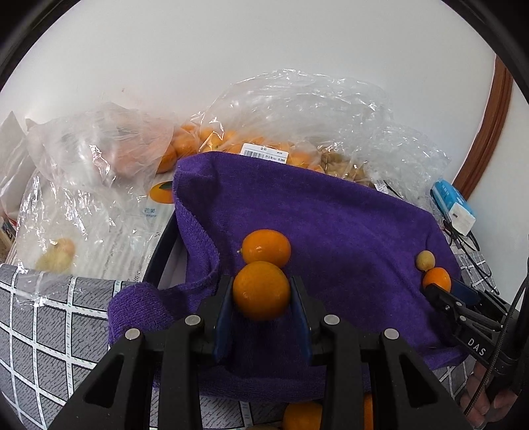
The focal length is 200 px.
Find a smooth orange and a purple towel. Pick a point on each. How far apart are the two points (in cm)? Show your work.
Smooth orange: at (261, 288), depth ≈ 9.8 cm
Purple towel: at (357, 239), depth ≈ 20.0 cm
Difference across the image ≈ 10.3 cm
Depth difference = 20.0 - 9.8 = 10.2 cm
Distance = √(difference across the image² + depth difference²) = √(10.3² + 10.2²) = 14.5 cm
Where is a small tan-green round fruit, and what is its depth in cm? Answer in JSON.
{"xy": [425, 262], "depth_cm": 17.7}
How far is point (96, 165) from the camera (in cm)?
14.0
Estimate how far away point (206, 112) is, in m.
0.219
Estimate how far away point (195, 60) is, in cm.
21.3
